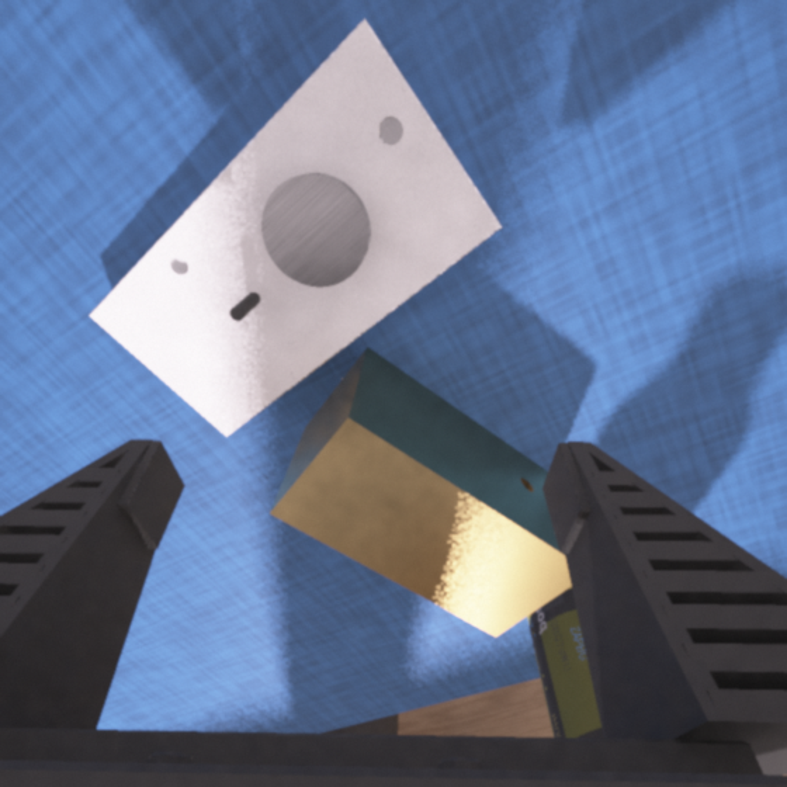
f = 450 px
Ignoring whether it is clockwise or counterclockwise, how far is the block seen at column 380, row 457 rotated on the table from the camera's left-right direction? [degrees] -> ~36°
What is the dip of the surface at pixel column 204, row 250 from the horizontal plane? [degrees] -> ~0°
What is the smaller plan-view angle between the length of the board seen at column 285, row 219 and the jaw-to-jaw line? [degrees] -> ~39°
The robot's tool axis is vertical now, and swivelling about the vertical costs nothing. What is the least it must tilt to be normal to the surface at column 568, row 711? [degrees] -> ~90°
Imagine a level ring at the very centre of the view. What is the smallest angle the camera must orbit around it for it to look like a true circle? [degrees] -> ~29°
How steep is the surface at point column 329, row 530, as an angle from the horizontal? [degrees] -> ~0°
